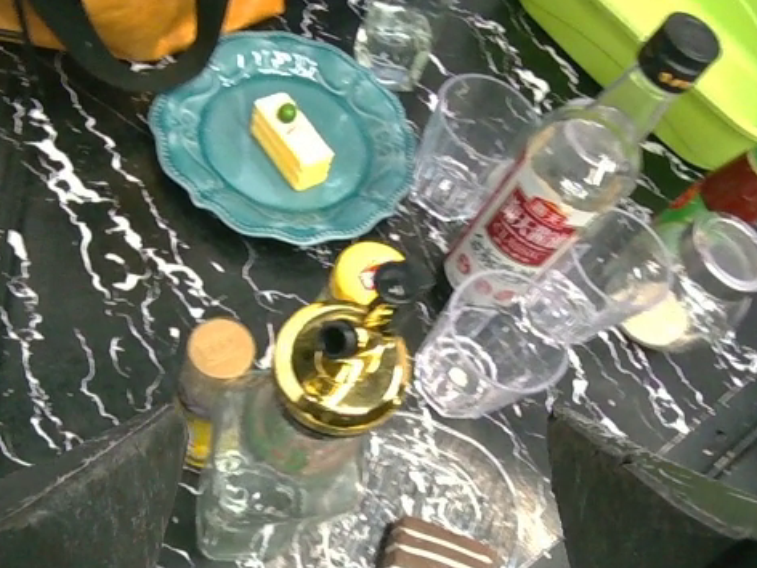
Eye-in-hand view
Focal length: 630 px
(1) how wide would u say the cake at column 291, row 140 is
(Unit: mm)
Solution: 42
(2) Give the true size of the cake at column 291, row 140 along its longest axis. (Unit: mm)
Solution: 74
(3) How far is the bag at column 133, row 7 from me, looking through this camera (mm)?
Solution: 436
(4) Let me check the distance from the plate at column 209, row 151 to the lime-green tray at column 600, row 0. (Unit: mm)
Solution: 393
